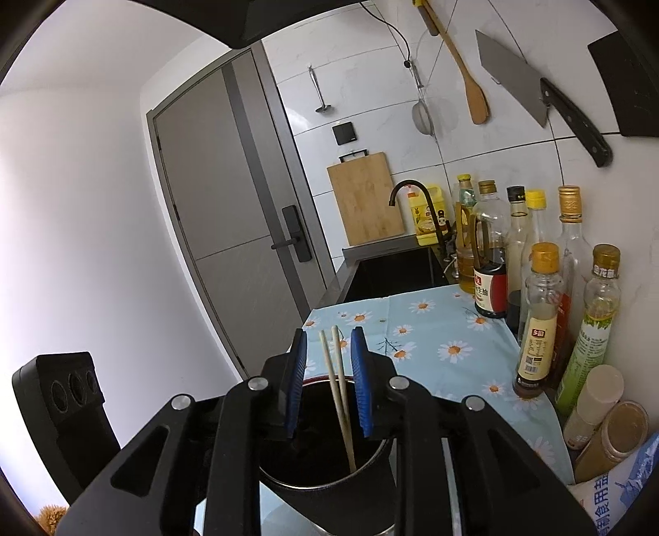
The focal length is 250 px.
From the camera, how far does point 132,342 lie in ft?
3.30

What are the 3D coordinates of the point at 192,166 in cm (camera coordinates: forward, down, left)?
(120.6, -61.4, 77.2)

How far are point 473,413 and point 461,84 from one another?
64.3 cm

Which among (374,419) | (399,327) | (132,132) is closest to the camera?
(374,419)

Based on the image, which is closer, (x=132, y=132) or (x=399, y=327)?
(x=399, y=327)

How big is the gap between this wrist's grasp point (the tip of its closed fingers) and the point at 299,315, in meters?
1.28

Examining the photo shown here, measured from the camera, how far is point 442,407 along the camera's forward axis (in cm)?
7.1

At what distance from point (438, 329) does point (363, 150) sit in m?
0.82

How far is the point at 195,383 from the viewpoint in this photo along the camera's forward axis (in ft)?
4.43

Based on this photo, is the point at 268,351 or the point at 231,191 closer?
the point at 231,191

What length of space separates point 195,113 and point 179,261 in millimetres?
929

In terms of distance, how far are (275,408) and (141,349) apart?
143.7 centimetres

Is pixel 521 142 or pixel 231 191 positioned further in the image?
pixel 231 191

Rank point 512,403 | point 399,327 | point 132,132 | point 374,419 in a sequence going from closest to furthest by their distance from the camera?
point 374,419 < point 512,403 < point 399,327 < point 132,132

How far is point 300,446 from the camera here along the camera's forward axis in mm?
172

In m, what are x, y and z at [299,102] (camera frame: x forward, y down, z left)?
(0.954, -0.779, 0.126)

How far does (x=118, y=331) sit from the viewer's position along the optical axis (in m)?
0.94

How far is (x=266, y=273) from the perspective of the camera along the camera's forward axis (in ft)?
4.39

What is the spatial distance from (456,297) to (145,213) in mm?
1617

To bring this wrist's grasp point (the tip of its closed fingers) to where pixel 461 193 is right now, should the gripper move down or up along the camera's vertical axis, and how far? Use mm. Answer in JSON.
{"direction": "up", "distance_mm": 217}

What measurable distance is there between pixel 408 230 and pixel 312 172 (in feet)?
1.63

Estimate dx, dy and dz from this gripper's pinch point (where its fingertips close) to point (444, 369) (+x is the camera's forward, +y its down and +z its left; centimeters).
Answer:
(22.3, 11.6, -18.5)

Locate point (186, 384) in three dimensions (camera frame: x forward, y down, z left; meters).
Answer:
(1.276, 0.683, 0.866)

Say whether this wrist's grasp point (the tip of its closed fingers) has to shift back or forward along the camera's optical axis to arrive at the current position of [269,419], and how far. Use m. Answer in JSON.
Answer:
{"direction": "back", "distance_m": 0.060}

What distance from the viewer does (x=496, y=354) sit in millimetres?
327

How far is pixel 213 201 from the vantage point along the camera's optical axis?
125.8 centimetres

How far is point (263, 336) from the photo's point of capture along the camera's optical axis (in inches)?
59.23
